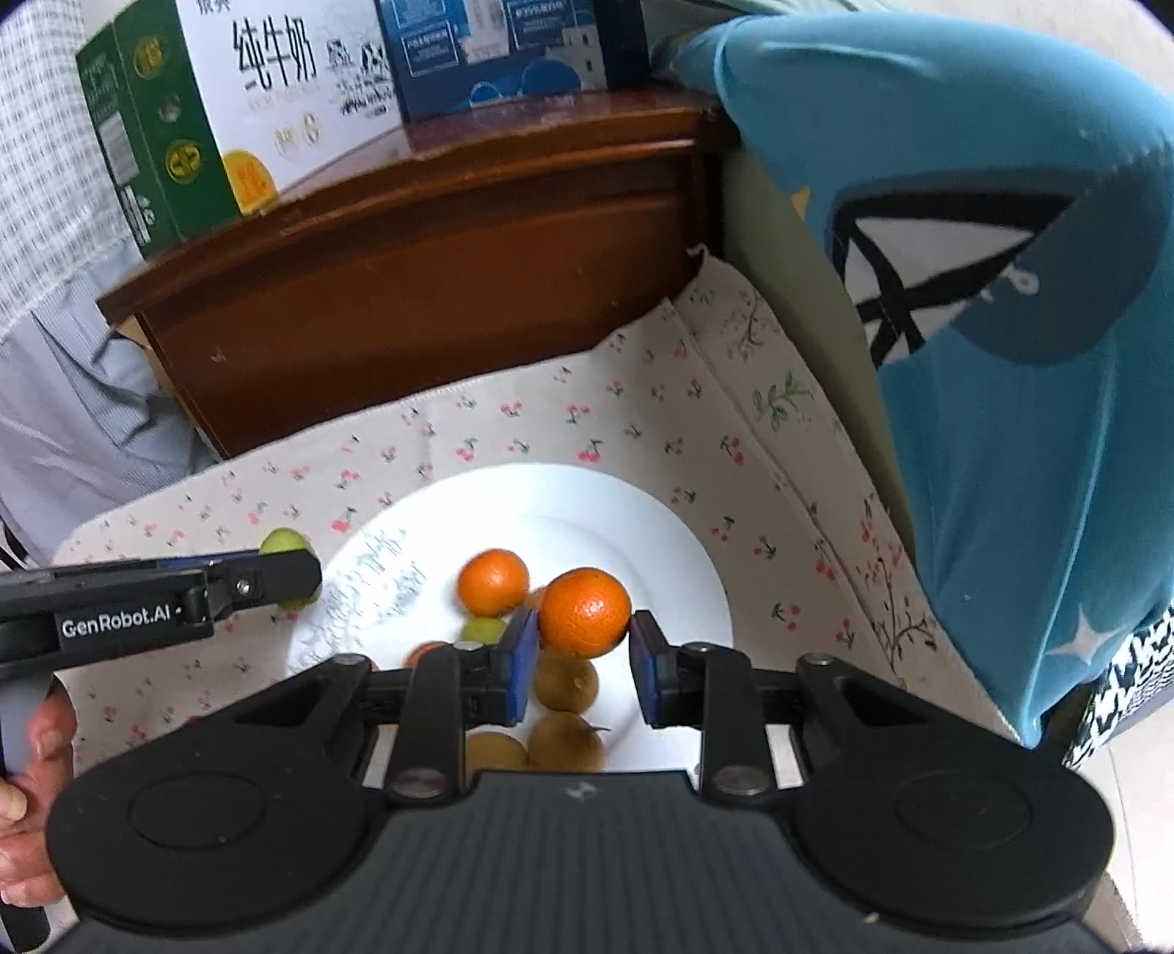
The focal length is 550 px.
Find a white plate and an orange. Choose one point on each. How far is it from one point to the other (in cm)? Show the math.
White plate: pixel (389, 588), depth ≈ 26.5 cm
Orange: pixel (585, 610), depth ≈ 13.9 cm
Offset across the image ≈ 10.0 cm
Depth offset = 26.5 − 13.9 = 12.6 cm
Total distance = √(offset across the image² + depth offset²) = √(10.0² + 12.6²) = 16.1 cm
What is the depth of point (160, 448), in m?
0.550
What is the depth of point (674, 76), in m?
0.342
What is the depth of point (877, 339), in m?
0.149
